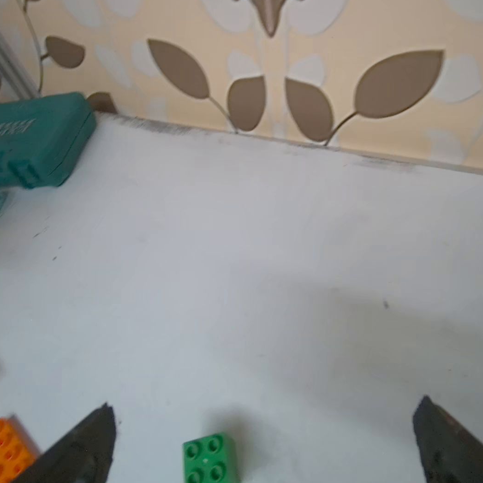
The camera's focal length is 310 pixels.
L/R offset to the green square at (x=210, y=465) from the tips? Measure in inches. 1.5 inches to the left.
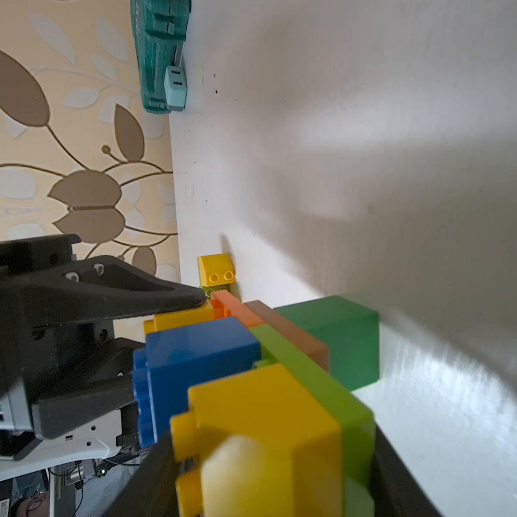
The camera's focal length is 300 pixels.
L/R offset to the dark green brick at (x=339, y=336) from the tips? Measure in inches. 1.2 inches to the right.
